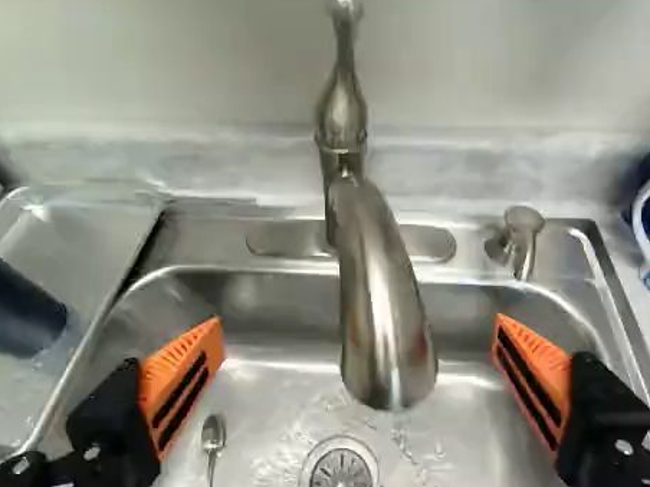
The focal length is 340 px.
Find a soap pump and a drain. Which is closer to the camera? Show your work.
Soap pump: at (519, 237), depth ≈ 37.7 cm
Drain: at (340, 484), depth ≈ 46.9 cm
Compare the depths: 37.7 < 46.9
Answer: soap pump
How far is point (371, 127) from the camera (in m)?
0.421
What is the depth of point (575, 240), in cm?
43.0
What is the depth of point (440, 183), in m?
0.450
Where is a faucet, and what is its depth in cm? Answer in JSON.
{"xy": [386, 303], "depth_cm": 16.8}
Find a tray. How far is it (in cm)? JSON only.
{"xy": [68, 234], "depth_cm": 46.0}
